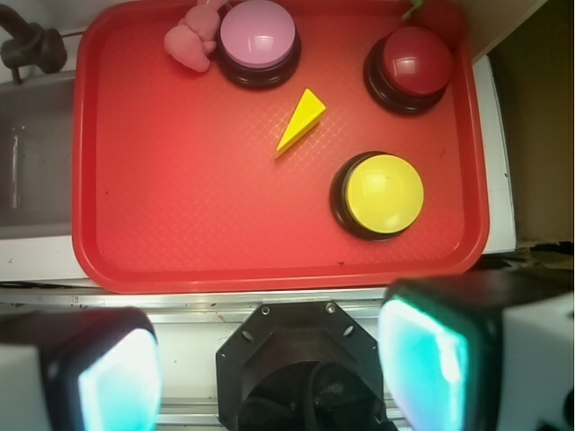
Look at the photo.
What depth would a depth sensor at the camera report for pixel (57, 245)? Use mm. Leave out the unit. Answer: 292
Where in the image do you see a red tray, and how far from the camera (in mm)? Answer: (181, 206), 294 mm
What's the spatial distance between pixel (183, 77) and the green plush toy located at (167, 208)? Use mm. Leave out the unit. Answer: Not in view
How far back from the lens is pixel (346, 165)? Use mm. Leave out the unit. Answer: 285
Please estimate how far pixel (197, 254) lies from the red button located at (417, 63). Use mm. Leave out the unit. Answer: 281
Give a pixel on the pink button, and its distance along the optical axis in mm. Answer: (258, 39), 272 mm
